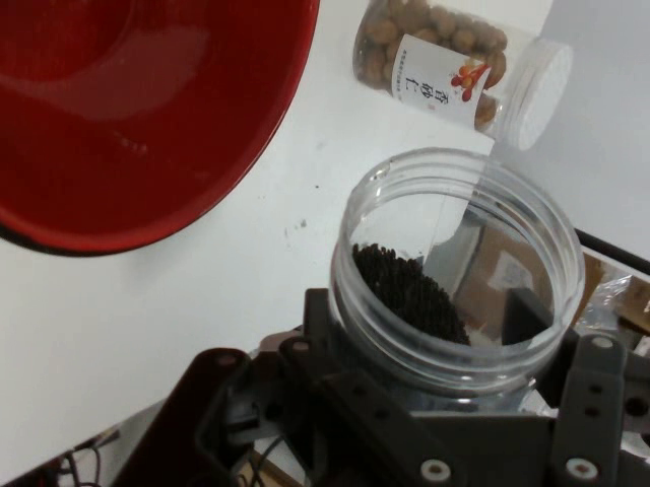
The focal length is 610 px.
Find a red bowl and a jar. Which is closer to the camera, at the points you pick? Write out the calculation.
Red bowl: pixel (140, 106), depth ≈ 25.1 cm
Jar: pixel (489, 76), depth ≈ 34.9 cm
Comparison: 25.1 < 34.9
Closer to the camera: red bowl
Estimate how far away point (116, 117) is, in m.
0.247
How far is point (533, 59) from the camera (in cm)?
34.0
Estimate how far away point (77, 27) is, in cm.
22.7
